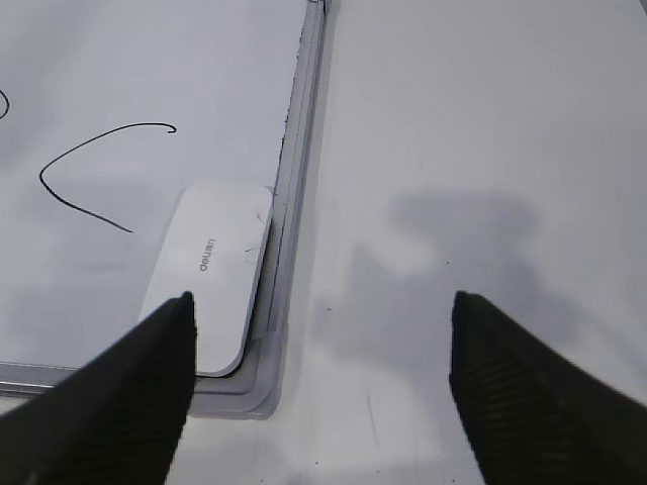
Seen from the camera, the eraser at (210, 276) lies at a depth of 29.5 centimetres.
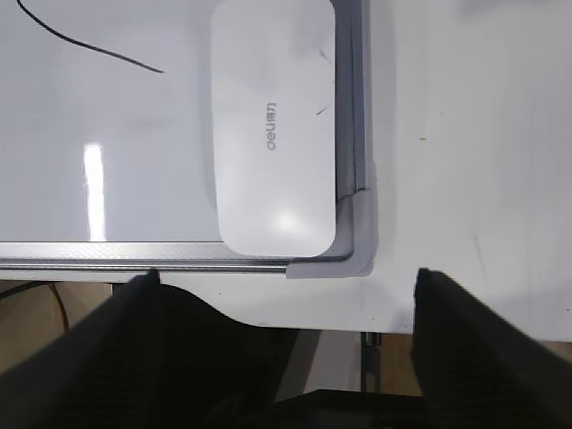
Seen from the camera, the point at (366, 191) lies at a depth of 25.7 centimetres.
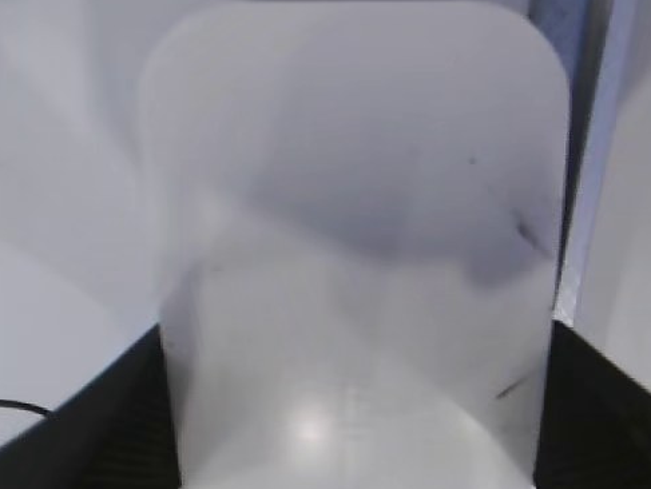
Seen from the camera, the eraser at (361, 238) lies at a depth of 9.6 centimetres.
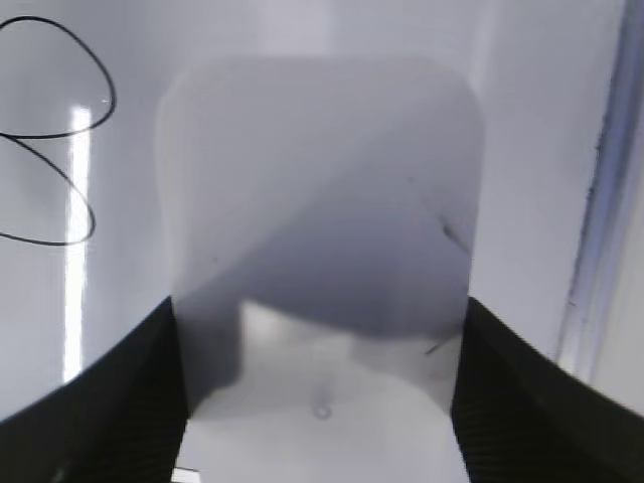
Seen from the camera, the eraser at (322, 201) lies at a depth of 9.7 centimetres.
